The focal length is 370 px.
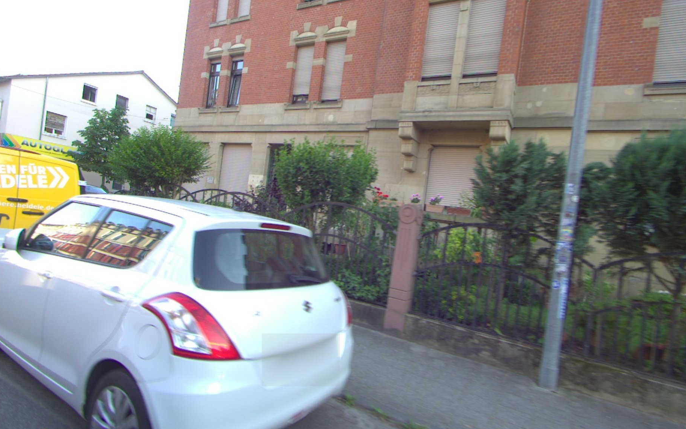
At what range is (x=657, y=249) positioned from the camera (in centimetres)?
396

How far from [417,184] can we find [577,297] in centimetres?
678

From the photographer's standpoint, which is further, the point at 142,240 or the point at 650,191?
the point at 650,191

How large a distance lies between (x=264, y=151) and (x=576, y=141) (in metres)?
11.9

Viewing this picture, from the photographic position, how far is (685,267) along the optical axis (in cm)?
371

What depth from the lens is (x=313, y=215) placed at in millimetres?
6316

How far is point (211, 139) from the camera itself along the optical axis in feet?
52.3

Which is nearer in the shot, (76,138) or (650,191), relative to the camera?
(650,191)

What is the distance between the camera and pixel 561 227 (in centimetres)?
435

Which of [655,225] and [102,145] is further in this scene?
[102,145]

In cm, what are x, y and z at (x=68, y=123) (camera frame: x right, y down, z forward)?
(-2171, -692, 2905)

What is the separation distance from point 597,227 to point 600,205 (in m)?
0.23

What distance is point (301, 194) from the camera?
6.06 metres

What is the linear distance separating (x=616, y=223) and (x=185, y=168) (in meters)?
7.24

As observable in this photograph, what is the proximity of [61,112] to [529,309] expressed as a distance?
3466cm

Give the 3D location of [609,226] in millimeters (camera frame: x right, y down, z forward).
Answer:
(2903, 125, 4070)

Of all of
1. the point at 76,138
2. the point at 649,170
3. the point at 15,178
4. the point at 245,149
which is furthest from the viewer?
the point at 76,138

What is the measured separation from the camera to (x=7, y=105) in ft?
84.9

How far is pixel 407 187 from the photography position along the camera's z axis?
11.1 metres

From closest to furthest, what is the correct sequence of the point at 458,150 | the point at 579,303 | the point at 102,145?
the point at 579,303, the point at 458,150, the point at 102,145

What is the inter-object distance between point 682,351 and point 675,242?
51.1 inches

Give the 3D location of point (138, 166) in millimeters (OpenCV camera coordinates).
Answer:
(-4169, -942, 7492)

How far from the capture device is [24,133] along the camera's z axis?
1053 inches
